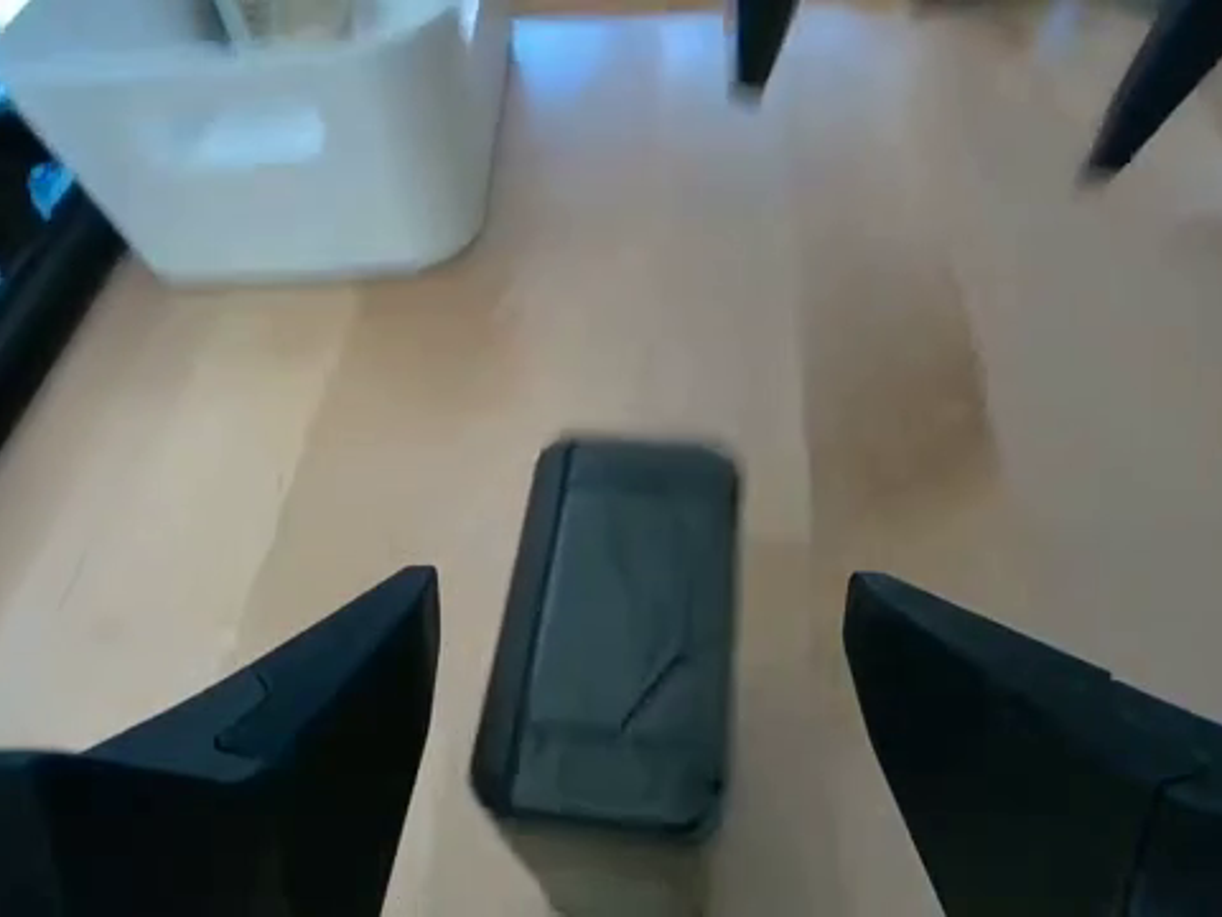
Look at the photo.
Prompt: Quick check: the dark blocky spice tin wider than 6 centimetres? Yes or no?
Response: No.

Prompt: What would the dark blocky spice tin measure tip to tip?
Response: 5.6 centimetres.

